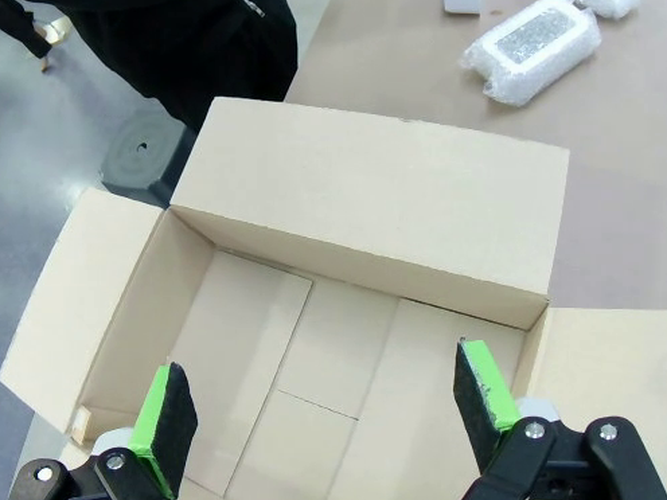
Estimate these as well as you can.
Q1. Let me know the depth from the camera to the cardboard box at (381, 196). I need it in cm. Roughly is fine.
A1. 39 cm.

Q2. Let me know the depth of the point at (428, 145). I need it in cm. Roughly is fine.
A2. 39 cm.

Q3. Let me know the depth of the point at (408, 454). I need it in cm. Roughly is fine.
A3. 41 cm.

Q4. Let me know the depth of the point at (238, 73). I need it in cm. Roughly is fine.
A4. 78 cm.

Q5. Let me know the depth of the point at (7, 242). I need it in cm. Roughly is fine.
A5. 192 cm.

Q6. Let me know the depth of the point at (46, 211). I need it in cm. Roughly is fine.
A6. 191 cm.

